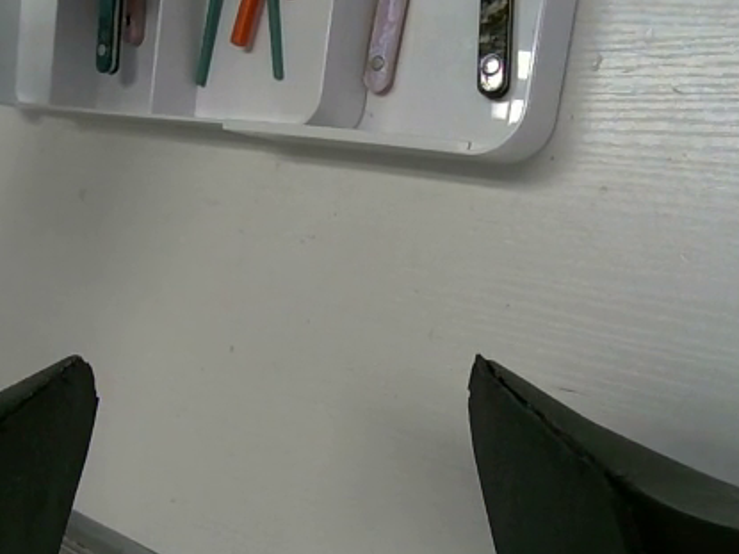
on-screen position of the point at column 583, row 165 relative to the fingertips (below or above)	above
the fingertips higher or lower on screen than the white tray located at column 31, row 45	lower
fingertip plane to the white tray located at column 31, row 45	12.5 inches
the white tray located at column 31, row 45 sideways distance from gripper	left 6.8 inches
